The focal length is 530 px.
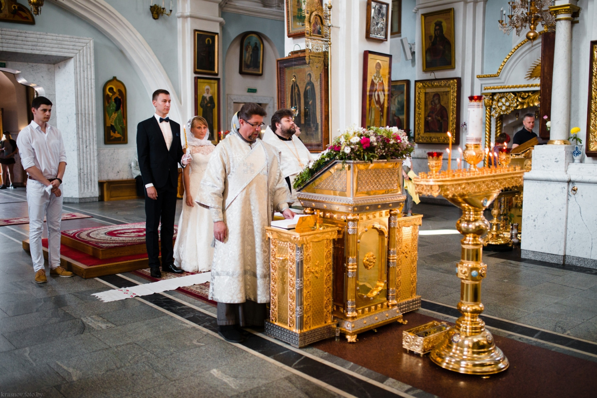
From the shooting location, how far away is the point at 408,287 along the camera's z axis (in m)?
4.40

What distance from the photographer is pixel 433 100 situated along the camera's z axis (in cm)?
1227

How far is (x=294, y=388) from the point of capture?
3031mm

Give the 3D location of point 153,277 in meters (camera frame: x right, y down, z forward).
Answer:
(-1.50, 0.81, 5.49)

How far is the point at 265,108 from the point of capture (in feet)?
50.7

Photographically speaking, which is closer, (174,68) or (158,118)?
(158,118)

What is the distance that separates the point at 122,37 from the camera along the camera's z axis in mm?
11914

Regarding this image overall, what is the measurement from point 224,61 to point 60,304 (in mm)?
10619

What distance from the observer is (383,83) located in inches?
333

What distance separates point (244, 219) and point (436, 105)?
9401 mm

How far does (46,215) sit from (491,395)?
4.46m

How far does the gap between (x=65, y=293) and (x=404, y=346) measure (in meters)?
3.20

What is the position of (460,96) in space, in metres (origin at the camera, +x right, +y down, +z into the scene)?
(3.61, -2.29, 11.86)

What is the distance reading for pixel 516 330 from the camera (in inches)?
158

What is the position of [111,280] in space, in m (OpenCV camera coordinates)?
(-1.93, 0.84, 5.48)

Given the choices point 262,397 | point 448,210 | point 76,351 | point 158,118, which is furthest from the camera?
point 448,210

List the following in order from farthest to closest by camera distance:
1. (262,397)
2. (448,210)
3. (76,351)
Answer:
(448,210) > (76,351) > (262,397)

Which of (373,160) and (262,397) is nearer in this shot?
(262,397)

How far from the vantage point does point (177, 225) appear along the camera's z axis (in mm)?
8445

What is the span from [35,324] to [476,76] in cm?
1030

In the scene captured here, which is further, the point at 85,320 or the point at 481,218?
the point at 85,320

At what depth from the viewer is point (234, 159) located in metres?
3.82

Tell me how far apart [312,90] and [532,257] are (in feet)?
12.1
